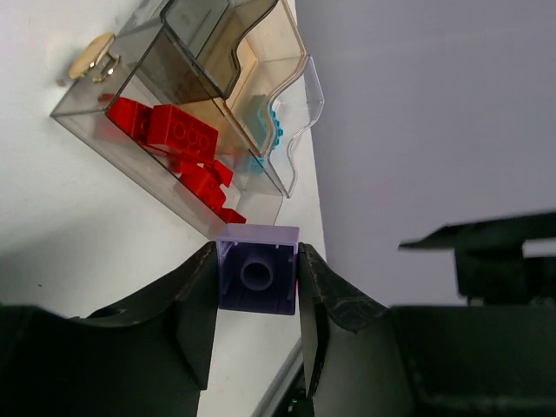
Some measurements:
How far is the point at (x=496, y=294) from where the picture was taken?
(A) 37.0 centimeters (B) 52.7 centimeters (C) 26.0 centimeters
(C)
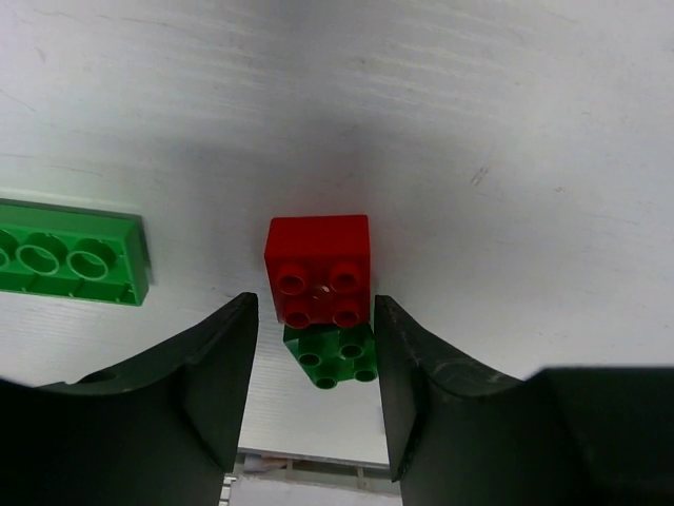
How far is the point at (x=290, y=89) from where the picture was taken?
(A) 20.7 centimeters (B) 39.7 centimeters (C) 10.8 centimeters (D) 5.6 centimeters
(C)
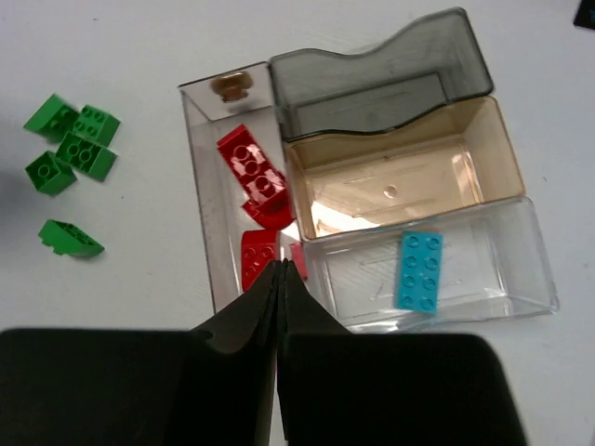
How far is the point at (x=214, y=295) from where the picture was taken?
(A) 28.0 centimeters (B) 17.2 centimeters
(A)
